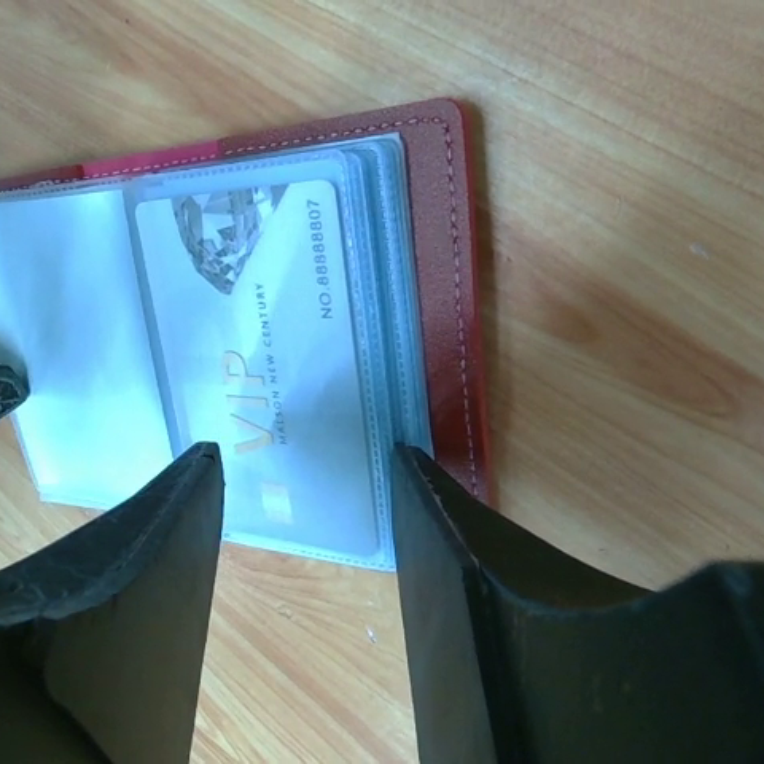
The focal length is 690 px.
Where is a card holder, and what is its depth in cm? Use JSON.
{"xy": [371, 166], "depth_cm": 13.3}
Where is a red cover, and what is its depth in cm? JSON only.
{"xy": [428, 123], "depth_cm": 13.0}
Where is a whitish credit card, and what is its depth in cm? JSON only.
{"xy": [241, 245], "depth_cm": 14.8}
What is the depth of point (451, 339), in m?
0.141
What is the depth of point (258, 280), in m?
0.148
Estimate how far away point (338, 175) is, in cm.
13.2
